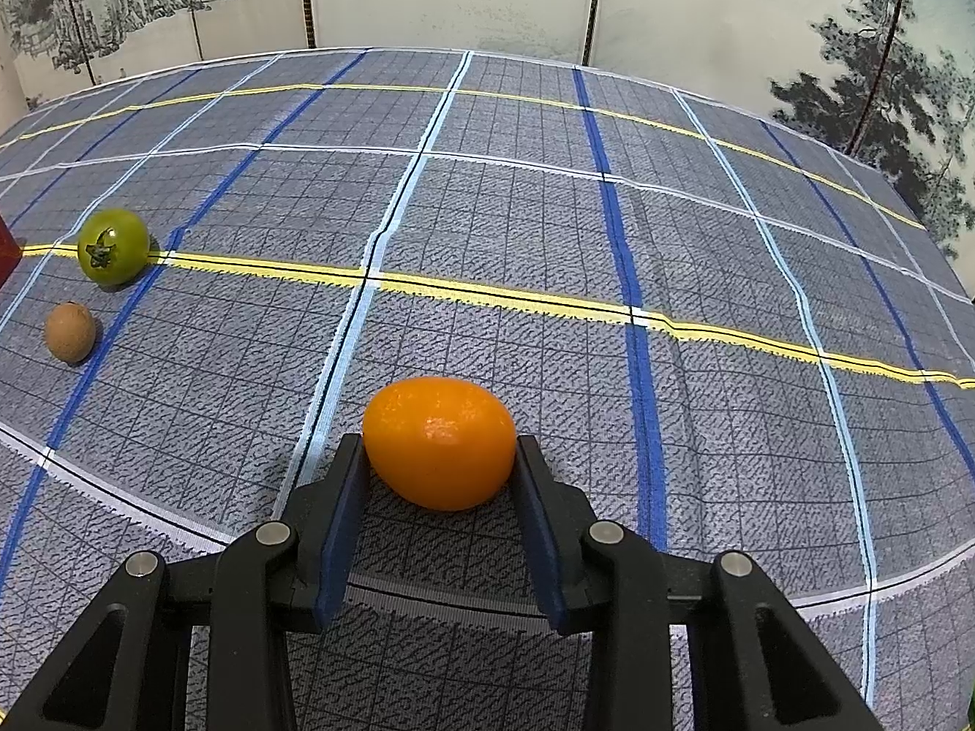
Operator: Which direction, right or left, gets the small brown fruit near (69, 330) over to the small orange kumquat?
Robot: right
Operator: Taking the green tomato near (113, 244) as the starting point, is the small orange kumquat up or down in the frame?
Robot: down
Operator: The small orange kumquat is the goal; which way does the green tomato near (113, 244) move relative to the camera: farther or closer?
Robot: closer
Operator: The small orange kumquat is the destination. Which way should the green tomato near (113, 244) be pushed: left or right?
Robot: right
Operator: Is the small orange kumquat less than 2 cm wide from edge to edge?
Robot: nope
